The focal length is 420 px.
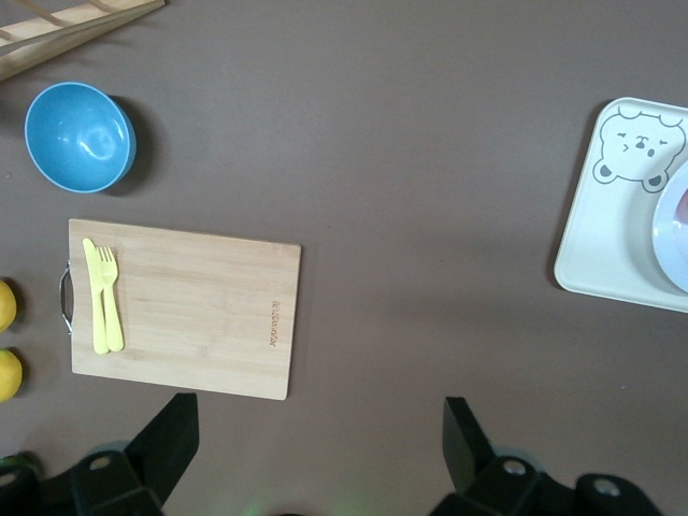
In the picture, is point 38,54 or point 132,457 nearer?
point 132,457

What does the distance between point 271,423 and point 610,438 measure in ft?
1.735

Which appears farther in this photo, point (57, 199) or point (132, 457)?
point (57, 199)

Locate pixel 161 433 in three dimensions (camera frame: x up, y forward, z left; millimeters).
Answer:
(-50, 121, 54)

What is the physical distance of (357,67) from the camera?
0.546 meters

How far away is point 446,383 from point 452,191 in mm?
287

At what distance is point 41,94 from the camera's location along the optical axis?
20.08 inches

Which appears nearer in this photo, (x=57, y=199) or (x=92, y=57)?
(x=92, y=57)

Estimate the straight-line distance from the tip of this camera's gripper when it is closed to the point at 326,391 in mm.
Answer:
494

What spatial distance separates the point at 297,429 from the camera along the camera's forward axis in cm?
65.3

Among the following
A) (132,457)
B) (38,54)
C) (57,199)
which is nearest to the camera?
(132,457)

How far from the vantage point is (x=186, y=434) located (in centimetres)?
14.1

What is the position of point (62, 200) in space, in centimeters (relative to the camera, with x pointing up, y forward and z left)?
(8.9, 58.9, 40.6)

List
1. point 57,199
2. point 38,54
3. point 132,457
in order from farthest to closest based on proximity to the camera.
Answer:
point 57,199 > point 38,54 > point 132,457

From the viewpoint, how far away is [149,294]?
60.3 cm

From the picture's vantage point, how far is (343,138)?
0.565m

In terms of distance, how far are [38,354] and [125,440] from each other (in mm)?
190

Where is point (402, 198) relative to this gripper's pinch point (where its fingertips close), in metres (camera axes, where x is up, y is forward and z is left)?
(0.151, 0.415, -0.087)

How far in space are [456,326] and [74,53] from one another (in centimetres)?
64.7

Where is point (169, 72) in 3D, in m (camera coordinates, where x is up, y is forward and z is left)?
(0.254, 0.553, 0.238)

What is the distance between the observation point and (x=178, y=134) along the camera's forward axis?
56.8 centimetres

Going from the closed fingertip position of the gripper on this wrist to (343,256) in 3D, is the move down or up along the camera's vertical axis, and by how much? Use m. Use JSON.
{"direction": "up", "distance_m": 0.071}

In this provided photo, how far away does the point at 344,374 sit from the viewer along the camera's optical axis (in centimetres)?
63.3

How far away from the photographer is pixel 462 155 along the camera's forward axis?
1.856 ft

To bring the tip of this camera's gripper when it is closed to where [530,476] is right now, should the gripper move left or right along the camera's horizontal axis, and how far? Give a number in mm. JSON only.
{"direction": "right", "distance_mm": 55}

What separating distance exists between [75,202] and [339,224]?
1.238 ft

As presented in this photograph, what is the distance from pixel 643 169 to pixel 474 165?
228 millimetres
